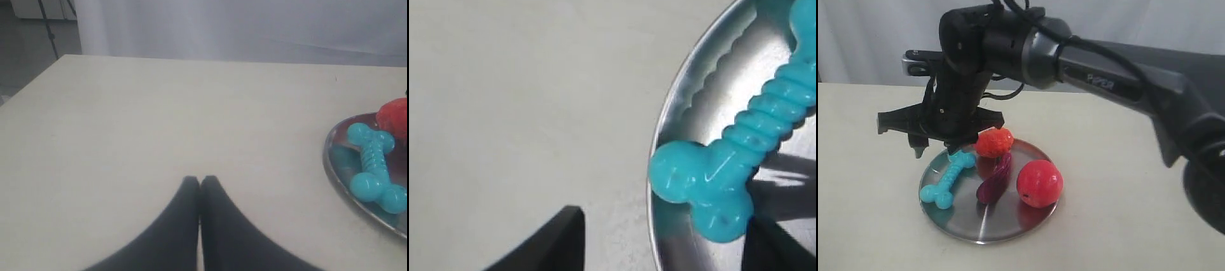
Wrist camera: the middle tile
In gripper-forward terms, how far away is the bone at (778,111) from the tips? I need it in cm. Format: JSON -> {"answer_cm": 10.2}
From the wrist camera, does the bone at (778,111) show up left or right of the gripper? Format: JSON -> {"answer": "right"}
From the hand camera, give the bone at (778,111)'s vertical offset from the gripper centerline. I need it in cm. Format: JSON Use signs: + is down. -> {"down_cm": -0.6}
